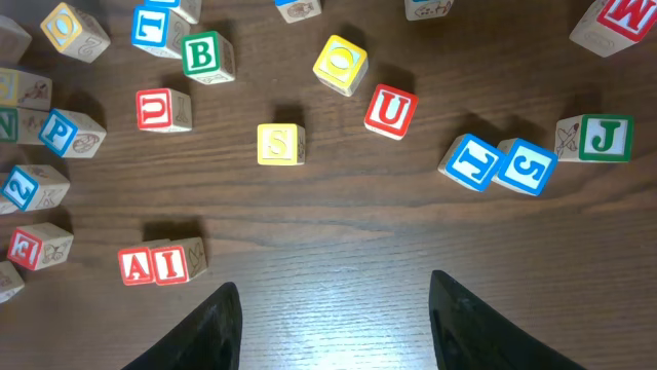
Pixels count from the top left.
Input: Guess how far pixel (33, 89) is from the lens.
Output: 29.1 cm
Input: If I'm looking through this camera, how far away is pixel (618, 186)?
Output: 24.1 cm
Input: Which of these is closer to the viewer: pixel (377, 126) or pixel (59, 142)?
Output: pixel (377, 126)
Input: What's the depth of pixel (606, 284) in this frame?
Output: 24.5 cm
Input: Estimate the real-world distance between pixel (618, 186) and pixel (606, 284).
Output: 7.3 cm
